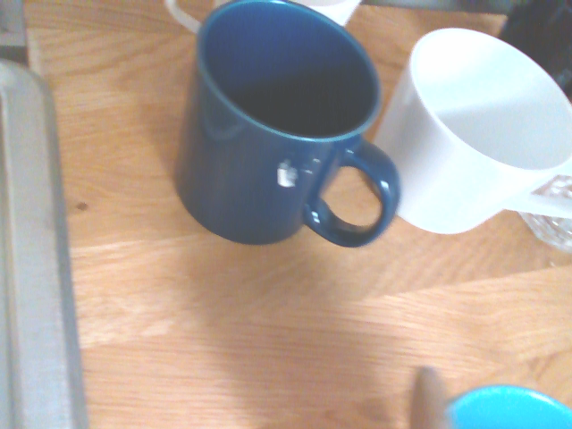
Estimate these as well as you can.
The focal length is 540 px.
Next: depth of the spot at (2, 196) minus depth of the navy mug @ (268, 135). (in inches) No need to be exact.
2in
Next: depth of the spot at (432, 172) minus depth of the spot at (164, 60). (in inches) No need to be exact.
-2in
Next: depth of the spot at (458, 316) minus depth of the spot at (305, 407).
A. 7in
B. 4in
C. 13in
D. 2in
D.
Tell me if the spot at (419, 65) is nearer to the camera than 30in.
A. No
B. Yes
B.
